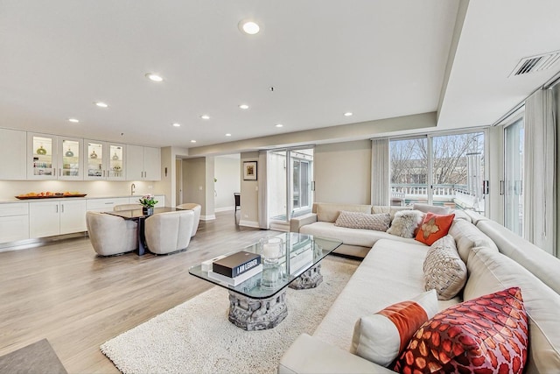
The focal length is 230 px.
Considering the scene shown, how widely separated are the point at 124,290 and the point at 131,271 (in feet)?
2.16

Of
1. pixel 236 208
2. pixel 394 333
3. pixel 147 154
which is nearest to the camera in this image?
pixel 394 333

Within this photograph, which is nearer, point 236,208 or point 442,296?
point 442,296

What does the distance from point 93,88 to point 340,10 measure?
9.54ft

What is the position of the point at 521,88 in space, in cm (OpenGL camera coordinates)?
(246, 100, -230)

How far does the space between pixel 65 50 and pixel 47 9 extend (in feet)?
1.83

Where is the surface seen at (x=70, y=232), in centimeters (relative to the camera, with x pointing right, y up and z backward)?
(-483, -105, -519)

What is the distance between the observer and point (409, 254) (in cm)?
258

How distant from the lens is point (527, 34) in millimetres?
1458

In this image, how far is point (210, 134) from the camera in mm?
5262

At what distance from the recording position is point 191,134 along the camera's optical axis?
526cm

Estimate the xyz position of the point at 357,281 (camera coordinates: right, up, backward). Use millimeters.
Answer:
(653, -797, -1901)

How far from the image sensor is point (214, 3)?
1.45 meters

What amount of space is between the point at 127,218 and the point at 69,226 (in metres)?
2.56

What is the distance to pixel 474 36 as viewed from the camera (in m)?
1.49

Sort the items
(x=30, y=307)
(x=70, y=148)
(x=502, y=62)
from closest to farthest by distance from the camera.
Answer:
(x=502, y=62) < (x=30, y=307) < (x=70, y=148)

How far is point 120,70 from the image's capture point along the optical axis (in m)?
2.30

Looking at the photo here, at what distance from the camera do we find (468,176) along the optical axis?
13.2ft

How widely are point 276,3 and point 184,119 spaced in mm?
3097

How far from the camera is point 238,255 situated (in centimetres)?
213

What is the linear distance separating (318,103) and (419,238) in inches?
93.6

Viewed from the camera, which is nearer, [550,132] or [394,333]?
[394,333]

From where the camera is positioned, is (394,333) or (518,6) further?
(518,6)
